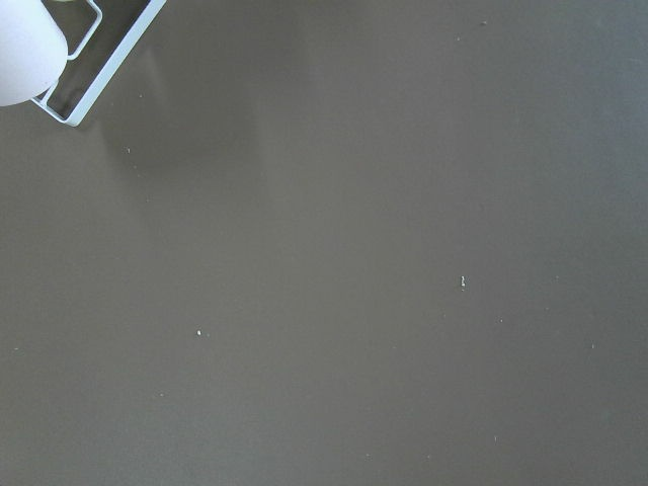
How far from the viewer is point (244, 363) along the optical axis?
0.371 m

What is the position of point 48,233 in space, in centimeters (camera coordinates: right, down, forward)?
(-22.2, -1.0, 37.8)

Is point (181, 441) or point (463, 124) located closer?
point (463, 124)

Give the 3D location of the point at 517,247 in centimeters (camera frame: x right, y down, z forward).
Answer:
(14.5, 0.1, 35.3)

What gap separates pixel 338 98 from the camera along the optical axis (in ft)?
1.171

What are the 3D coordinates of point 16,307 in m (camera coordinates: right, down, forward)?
(-0.251, 0.050, 0.383)

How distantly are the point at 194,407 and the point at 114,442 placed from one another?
74mm

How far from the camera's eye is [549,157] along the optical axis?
0.348 meters

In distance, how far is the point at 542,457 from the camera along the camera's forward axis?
35.8cm

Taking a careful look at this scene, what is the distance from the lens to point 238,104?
0.362 meters

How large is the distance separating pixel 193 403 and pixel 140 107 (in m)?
0.237

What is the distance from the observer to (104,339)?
14.89 inches

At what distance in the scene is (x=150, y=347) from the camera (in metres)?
0.376

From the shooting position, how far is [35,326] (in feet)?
1.253

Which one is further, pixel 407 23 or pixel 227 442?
pixel 227 442

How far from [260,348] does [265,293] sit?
0.145 feet

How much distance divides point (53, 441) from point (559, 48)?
1.646 ft

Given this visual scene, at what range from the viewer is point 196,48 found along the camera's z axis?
363 millimetres

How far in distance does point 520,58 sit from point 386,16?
0.104 metres

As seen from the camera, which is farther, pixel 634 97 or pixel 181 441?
pixel 181 441

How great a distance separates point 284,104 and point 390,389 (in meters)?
0.233
